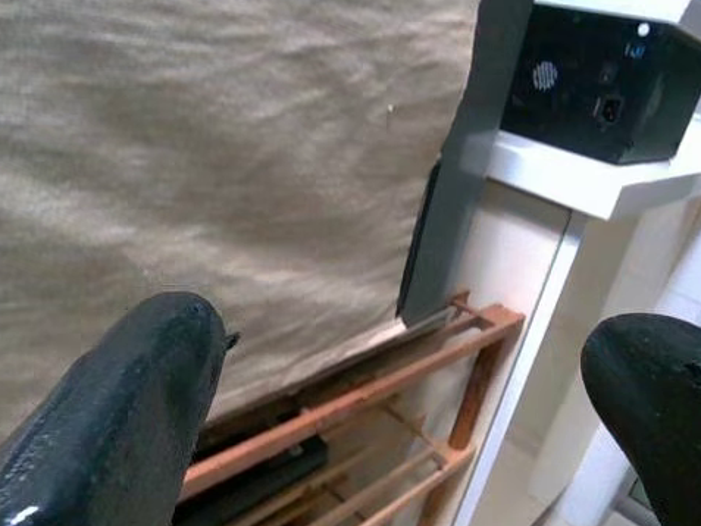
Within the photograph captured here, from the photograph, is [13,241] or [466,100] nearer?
[13,241]

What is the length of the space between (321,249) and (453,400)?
0.366m

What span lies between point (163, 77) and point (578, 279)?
49.6cm

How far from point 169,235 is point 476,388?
17.69 inches

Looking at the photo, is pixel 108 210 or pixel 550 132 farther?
pixel 550 132

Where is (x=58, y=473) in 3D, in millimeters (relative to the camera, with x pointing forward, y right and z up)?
(57, -28, -20)

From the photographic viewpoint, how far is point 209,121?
25.3 centimetres

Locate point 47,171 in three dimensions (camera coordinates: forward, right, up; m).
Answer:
(0.216, -0.109, 0.033)

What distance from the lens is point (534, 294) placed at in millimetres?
600

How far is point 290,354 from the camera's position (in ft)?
1.166

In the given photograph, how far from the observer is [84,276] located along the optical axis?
24.0 cm

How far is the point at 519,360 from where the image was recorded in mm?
627

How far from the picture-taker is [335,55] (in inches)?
11.39

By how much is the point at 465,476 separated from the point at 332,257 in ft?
1.416

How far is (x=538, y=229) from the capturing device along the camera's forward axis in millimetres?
583

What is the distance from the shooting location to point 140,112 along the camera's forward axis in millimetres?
231

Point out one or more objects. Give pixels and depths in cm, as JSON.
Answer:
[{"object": "black appliance", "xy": [612, 75], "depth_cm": 58.8}, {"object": "cloth", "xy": [185, 112], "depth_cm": 24.4}]

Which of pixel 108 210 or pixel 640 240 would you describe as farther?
pixel 640 240
